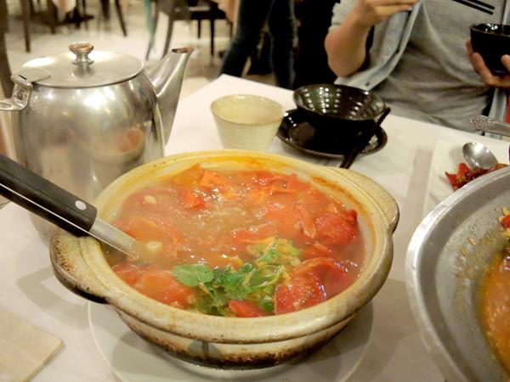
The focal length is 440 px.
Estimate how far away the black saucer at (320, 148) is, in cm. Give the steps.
Opposite edges: (279, 128), (384, 146)
Physical size ≈ 14.1 cm
Apparent size = sqrt((384 - 279)^2 + (146 - 128)^2) = 107 px
Depth = focal length * physical size / apparent size = 440 * 14.1 / 107 = 58.0 cm
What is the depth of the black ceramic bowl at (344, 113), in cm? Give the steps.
Opposite edges: (293, 100), (386, 106)
Physical size ≈ 12.0 cm
Apparent size = sqrt((386 - 293)^2 + (106 - 100)^2) = 93 px
Depth = focal length * physical size / apparent size = 440 * 12.0 / 93 = 56.8 cm
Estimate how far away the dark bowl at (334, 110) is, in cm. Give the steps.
Opposite edges: (293, 99), (386, 106)
Physical size ≈ 12.1 cm
Apparent size = sqrt((386 - 293)^2 + (106 - 99)^2) = 93 px
Depth = focal length * physical size / apparent size = 440 * 12.1 / 93 = 57.2 cm
